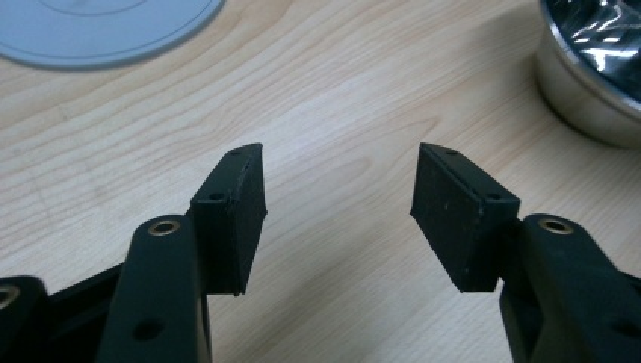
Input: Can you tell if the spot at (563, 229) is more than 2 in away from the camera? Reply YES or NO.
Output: YES.
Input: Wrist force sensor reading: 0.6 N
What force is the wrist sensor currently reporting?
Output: The wrist sensor is reporting a force of 0.6 N.
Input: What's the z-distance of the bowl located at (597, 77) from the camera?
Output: 5.9 in, roughly.
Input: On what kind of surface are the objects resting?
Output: A light surface with wood grain
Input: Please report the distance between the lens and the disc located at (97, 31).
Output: I'd say 7.4 in.
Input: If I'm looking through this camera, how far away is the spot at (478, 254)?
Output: It's 3.1 in away.
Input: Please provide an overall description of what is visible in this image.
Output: Two black gripper fingers extend into the view from the lower left and lower right, with an empty gap between them. A flat, rounded blue-grey object is partly visible at the upper left, and a shiny metal bowl is partly visible at the upper right.
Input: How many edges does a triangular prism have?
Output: Nine edges
